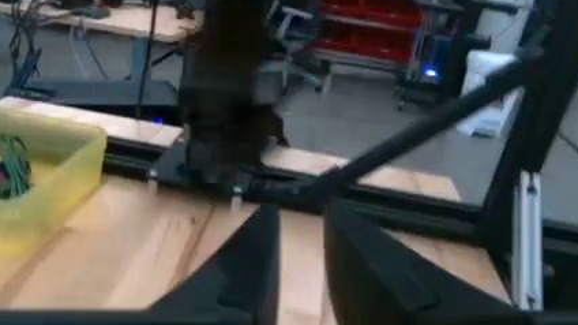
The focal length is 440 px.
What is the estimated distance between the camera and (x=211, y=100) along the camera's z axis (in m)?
0.495

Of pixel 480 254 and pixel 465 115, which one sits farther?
pixel 480 254

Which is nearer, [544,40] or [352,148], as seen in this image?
[544,40]

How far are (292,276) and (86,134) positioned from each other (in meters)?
0.310

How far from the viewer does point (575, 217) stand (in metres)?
2.518

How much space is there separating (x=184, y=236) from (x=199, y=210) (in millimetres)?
52

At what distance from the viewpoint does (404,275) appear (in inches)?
2.79

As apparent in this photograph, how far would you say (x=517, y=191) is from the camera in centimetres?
50.6

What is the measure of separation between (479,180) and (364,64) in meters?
1.670

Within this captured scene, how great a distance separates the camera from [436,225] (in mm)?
550

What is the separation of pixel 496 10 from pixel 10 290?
12.695ft

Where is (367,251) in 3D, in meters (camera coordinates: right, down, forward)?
(0.014, 0.016, 0.079)

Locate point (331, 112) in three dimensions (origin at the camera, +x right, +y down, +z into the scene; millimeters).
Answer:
(315, -373, 3313)

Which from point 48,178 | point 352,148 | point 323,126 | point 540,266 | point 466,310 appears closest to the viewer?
point 466,310

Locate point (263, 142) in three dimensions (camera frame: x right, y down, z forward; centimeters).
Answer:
(-3.9, -3.0, 66.1)

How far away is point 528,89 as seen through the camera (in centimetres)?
46.9

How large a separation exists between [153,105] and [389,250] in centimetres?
122.3

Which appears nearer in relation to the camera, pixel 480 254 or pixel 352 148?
pixel 480 254

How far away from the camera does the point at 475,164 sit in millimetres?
3064

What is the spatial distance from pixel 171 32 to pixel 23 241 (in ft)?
4.902

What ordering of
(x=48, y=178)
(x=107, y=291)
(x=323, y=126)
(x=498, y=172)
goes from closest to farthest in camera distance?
(x=107, y=291), (x=48, y=178), (x=498, y=172), (x=323, y=126)

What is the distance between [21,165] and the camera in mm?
499

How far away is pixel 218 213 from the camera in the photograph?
523 millimetres
